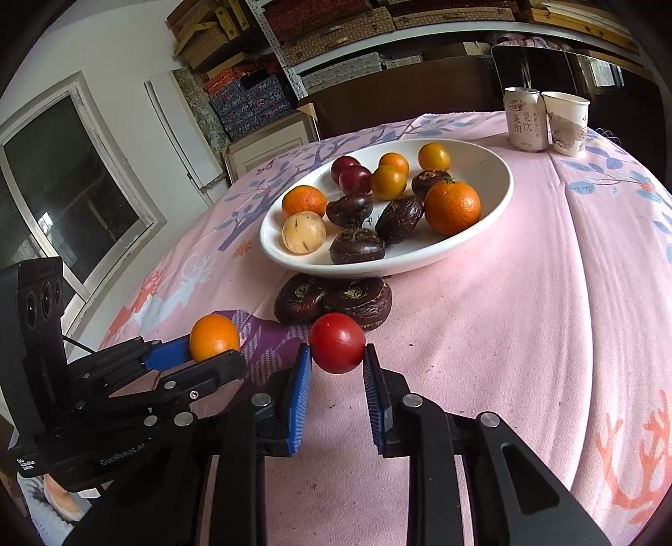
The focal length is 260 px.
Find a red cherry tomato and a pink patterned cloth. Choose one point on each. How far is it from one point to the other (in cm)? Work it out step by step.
Red cherry tomato: pixel (337, 340), depth ≈ 11.2 cm
Pink patterned cloth: pixel (544, 323), depth ≈ 11.5 cm
Gap in the image plane ≈ 12.2 cm
Depth gap = 11.5 - 11.2 = 0.3 cm
Distance = √(gap in the image plane² + depth gap²) = √(12.2² + 0.3²) = 12.2 cm
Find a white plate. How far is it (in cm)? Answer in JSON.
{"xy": [474, 165], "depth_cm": 22.8}
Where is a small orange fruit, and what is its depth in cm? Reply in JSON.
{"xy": [451, 203], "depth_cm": 15.9}
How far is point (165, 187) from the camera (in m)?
1.085
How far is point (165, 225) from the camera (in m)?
1.120
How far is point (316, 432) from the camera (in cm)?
12.9
